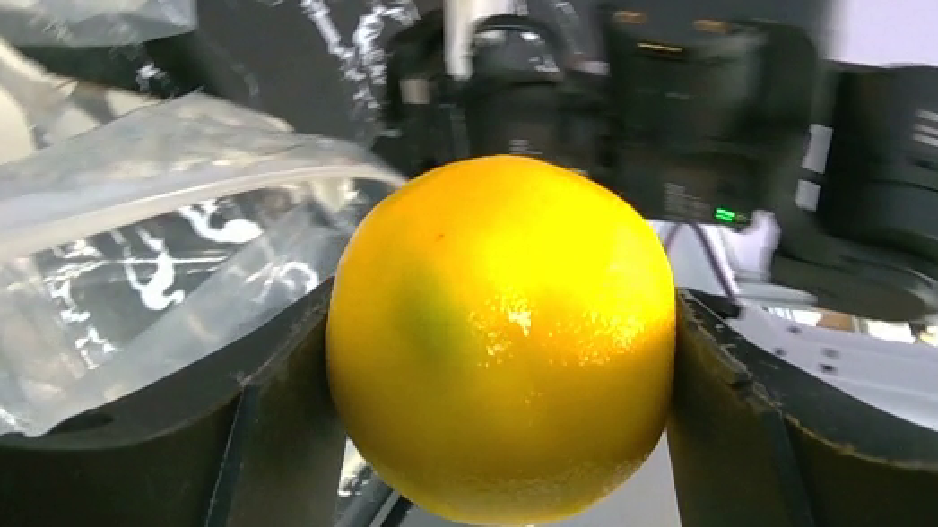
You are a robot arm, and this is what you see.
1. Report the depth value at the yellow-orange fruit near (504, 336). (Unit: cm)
10.3
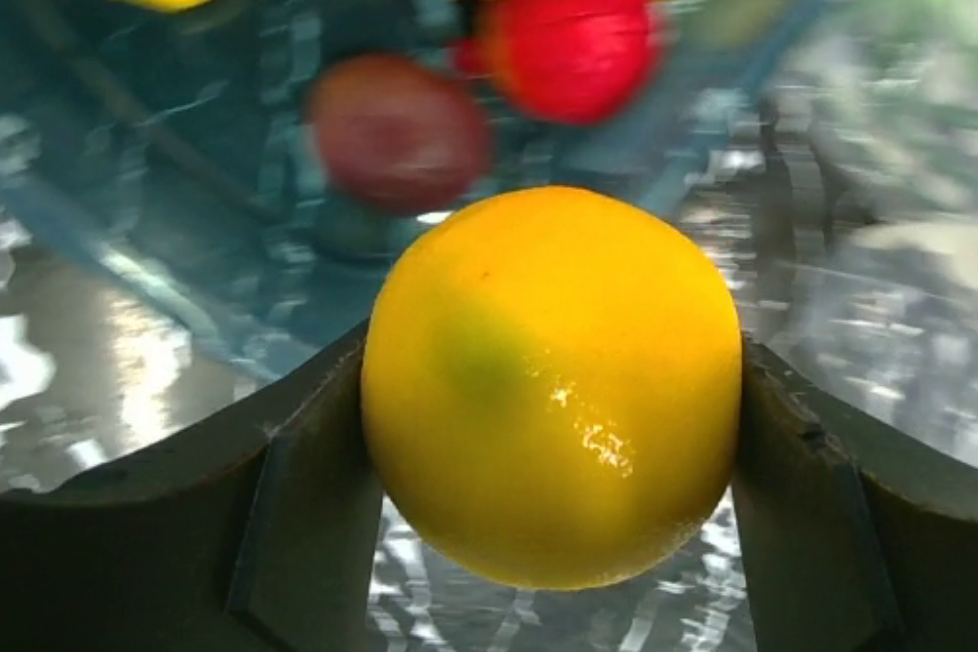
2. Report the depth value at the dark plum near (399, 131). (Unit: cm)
26.4
